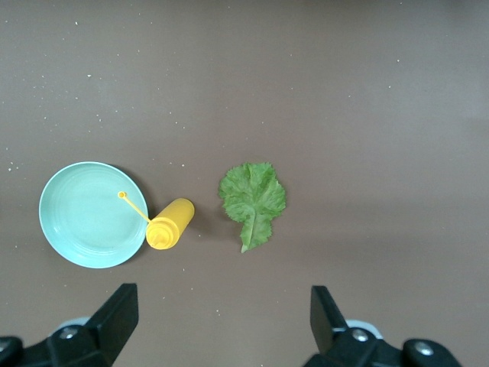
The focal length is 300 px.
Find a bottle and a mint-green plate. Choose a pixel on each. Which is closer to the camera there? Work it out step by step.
Bottle: pixel (165, 228), depth ≈ 40.5 cm
Mint-green plate: pixel (89, 225), depth ≈ 55.3 cm
Comparison: 40.5 < 55.3
Closer: bottle
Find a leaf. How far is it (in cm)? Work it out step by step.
Location: (252, 193)
Opposite edges: (240, 165), (269, 236)
Size in pixels = √((269 − 240)² + (236 − 165)²) = 77 px
True size ≈ 14.4 cm
Depth = focal length × true size ÷ size in pixels = 300 × 14.4 ÷ 77 = 56.1 cm
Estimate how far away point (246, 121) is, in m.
0.531
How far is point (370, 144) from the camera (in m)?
0.536
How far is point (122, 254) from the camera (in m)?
0.549
